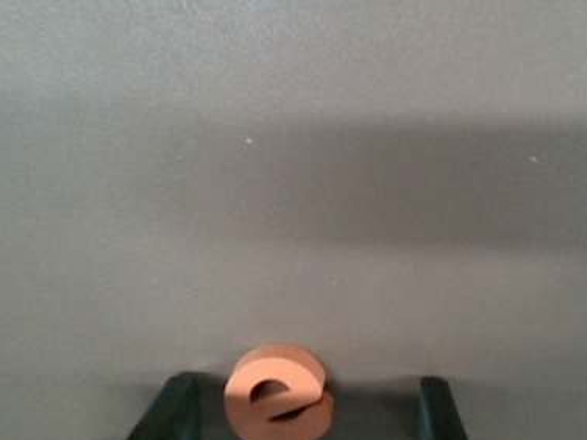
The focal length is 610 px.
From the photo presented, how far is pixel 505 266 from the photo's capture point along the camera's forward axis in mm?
143

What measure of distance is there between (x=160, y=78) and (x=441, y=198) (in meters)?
0.072

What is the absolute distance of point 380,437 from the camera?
0.519 feet

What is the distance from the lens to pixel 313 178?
0.144m

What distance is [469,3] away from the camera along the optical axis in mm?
131

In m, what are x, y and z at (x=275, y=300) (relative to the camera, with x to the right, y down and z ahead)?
(-0.004, 0.020, 0.153)

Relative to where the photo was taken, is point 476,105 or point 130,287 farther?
point 130,287

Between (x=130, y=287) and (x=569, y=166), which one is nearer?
(x=569, y=166)

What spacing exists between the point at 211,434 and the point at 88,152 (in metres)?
0.079

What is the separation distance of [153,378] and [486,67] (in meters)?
0.114

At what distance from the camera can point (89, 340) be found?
0.530ft

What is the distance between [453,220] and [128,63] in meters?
0.085

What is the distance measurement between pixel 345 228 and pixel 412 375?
0.137ft

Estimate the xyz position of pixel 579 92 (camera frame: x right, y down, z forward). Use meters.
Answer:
(0.066, -0.029, 0.132)

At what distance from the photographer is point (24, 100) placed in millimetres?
149

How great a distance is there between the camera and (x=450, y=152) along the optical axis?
13.9cm

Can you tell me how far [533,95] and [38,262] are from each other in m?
0.127

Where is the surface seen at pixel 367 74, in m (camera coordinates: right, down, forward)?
(0.017, -0.034, 0.137)

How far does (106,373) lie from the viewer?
0.536 ft

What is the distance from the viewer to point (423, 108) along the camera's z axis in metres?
0.137
